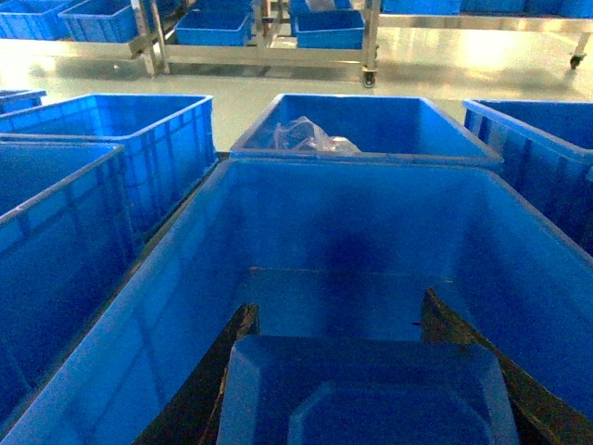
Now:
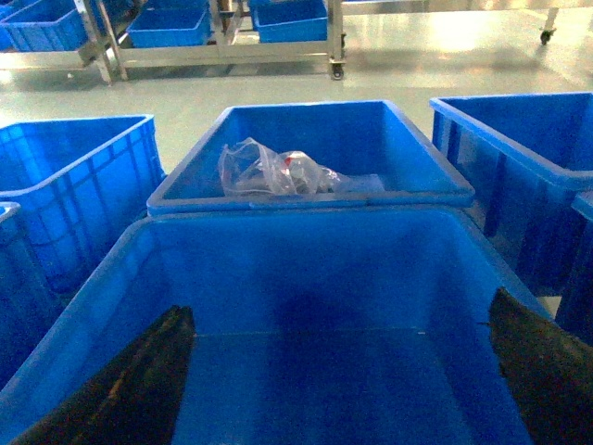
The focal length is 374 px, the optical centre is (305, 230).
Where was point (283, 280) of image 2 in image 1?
[336, 223]
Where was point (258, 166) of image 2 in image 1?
[308, 142]
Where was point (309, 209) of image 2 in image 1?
[365, 162]
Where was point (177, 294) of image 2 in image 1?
[247, 228]
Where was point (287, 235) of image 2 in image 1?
[345, 182]
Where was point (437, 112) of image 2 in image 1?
[469, 111]
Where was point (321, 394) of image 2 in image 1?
[363, 316]
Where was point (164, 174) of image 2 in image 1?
[215, 150]
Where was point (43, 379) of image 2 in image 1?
[185, 238]
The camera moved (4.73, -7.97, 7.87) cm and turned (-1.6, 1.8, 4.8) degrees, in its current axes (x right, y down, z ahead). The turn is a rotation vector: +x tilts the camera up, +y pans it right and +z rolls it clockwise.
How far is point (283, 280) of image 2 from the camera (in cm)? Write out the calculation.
In image 1: (336, 223)
Lens distortion: small
Corrected for the turn = (336, 223) rotated by (1.6, -1.8, -4.8) degrees = (323, 211)
Disparity in y = 211 - 280 = -69 px
Pixels from centre = 211 - 230 = -19 px
Depth = (focal length × move down - pixels from centre × move ahead) / disparity = (374 × (-7.97) - (-19) × 7.87) / (-69) = (-2980.78 - (-149.53)) / (-69) = -2831.25 / (-69) = 41.0 cm
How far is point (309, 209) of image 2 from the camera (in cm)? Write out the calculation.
In image 1: (365, 162)
Lens distortion: small
Corrected for the turn = (365, 162) rotated by (1.6, -1.8, -4.8) degrees = (347, 147)
Disparity in y = 147 - 209 = -62 px
Pixels from centre = 147 - 230 = -83 px
Depth = (focal length × move down - pixels from centre × move ahead) / disparity = (374 × (-7.97) - (-83) × 7.87) / (-62) = (-2980.78 - (-653.21)) / (-62) = -2327.57 / (-62) = 37.5 cm
